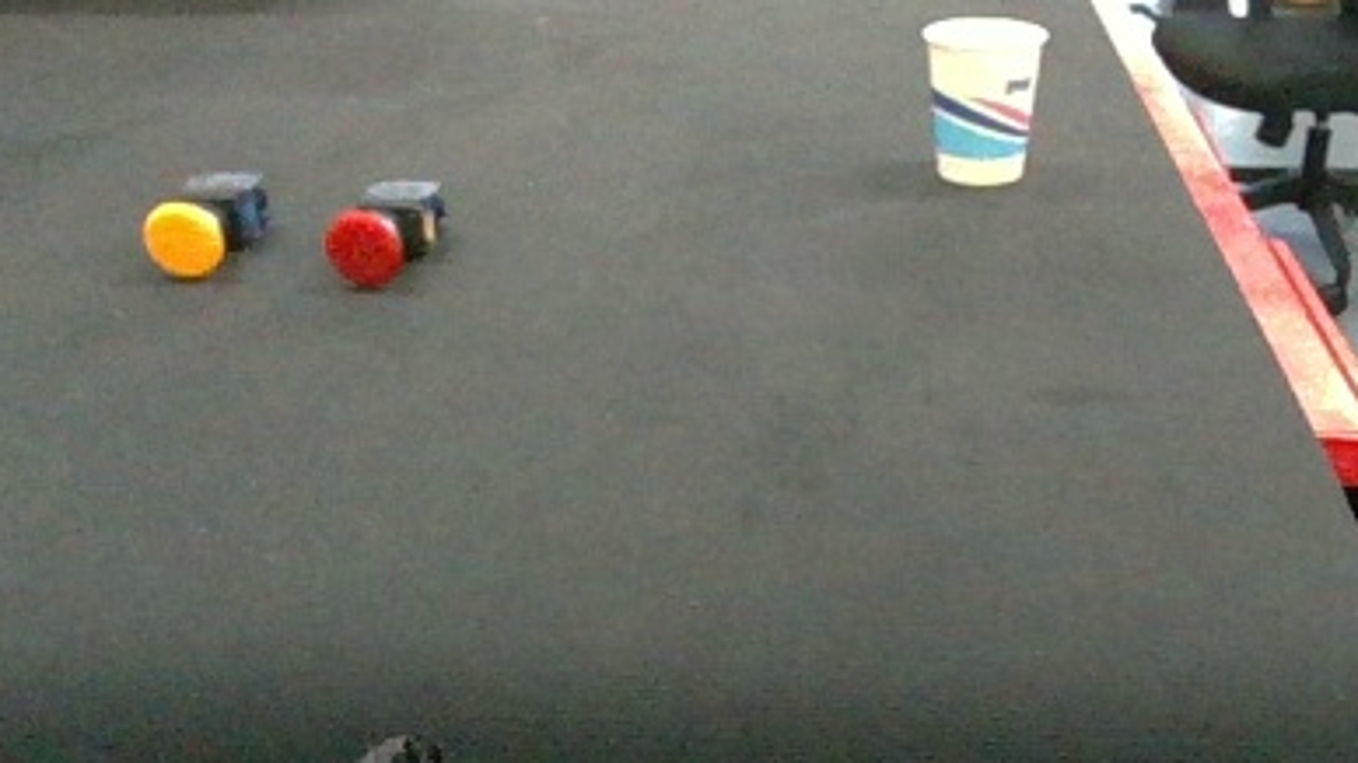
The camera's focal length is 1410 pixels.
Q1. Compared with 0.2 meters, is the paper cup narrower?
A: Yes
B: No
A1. A

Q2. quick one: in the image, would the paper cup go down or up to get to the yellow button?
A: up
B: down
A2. B

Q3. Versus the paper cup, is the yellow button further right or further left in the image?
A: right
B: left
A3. B

